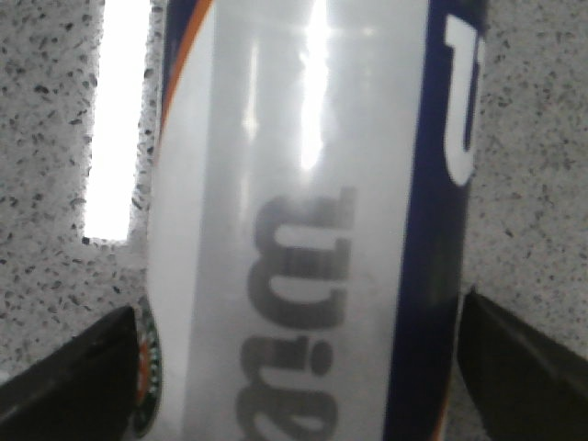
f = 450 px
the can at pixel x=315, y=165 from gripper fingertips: 59 mm
